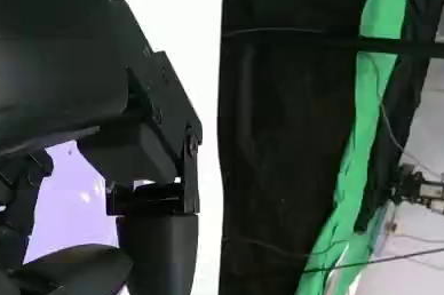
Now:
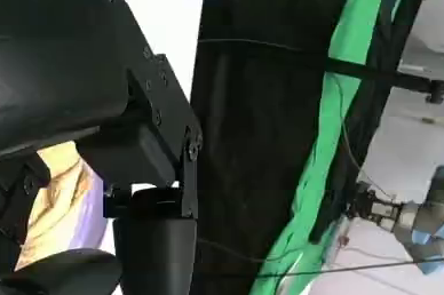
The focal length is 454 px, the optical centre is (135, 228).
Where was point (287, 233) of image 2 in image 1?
[332, 224]
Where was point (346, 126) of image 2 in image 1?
[384, 106]
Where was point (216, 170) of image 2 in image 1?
[251, 166]
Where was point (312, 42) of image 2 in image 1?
[341, 22]
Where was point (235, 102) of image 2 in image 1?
[264, 93]
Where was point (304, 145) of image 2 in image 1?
[342, 130]
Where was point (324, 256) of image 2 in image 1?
[372, 245]
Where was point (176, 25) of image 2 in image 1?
[197, 18]
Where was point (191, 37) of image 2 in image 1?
[214, 28]
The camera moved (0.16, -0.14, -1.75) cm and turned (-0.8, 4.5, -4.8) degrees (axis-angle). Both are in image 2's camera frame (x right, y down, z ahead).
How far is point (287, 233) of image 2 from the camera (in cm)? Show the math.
Same point in image 1: (332, 224)
Lens distortion: small
With the camera's turn undone = (332, 224) rotated by (0.8, -4.5, 4.8) degrees = (291, 232)
Disparity in x = 291 − 287 = 4 px, too small to triangulate
Depth ≈ 92.4 cm
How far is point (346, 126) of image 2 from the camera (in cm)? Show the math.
Same point in image 1: (384, 106)
Lens distortion: small
With the camera's turn undone = (384, 106) rotated by (0.8, -4.5, 4.8) degrees = (349, 123)
Disparity in x = 349 − 346 = 3 px, too small to triangulate
Depth ≈ 96.6 cm
